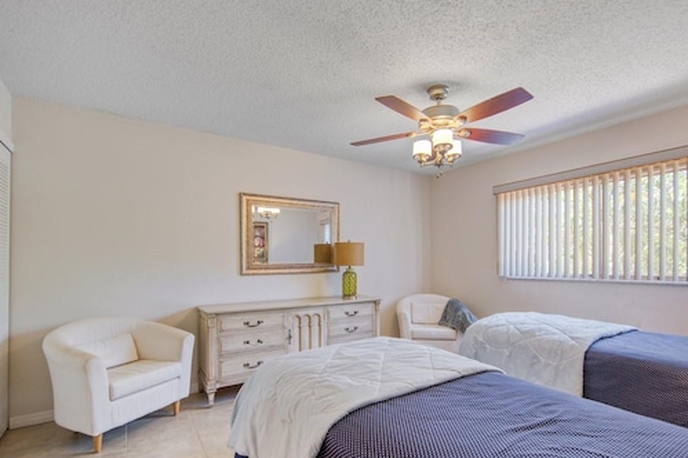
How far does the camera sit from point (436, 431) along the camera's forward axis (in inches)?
43.5

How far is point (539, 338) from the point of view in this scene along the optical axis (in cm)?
245

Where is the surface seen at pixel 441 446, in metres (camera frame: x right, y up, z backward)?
(0.29, -0.65, -1.01)

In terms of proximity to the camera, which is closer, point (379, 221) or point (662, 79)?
point (662, 79)

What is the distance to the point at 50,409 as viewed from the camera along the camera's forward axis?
2.81 metres

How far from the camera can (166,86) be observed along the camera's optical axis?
2.69m

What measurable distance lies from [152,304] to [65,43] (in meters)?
2.04

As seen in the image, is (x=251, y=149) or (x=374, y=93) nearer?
(x=374, y=93)

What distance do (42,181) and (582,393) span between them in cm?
417

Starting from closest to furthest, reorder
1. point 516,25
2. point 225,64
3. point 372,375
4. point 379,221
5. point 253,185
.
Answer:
point 372,375 → point 516,25 → point 225,64 → point 253,185 → point 379,221

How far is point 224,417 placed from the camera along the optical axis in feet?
9.25

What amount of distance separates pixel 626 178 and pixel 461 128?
1837 mm

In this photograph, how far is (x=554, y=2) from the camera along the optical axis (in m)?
1.75

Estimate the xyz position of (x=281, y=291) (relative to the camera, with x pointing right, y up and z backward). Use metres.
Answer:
(-0.67, -0.70, -3.93)

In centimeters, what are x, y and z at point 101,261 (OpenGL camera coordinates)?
(-203, -28, -309)

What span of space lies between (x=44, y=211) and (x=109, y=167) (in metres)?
0.58

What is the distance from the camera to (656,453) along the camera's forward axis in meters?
0.96

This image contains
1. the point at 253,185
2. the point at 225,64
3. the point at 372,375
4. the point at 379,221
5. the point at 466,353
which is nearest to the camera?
the point at 372,375

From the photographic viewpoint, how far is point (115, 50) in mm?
2257

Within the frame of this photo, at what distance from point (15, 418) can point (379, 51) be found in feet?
11.9

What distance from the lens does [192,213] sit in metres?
3.51

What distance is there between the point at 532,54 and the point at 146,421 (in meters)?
3.72

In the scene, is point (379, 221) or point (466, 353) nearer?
point (466, 353)
